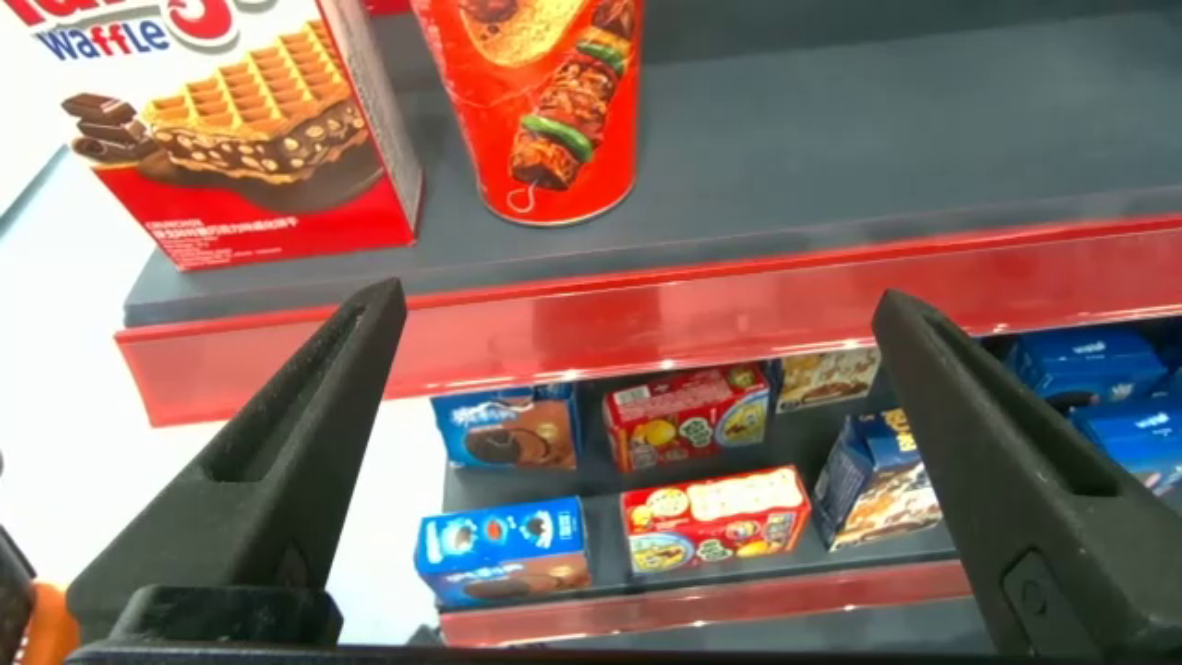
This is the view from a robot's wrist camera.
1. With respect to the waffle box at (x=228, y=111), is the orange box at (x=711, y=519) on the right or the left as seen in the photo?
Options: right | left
right
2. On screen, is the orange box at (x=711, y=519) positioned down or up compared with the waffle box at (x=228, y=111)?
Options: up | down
down
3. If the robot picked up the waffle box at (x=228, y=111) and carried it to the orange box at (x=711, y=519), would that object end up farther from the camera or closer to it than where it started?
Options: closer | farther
farther
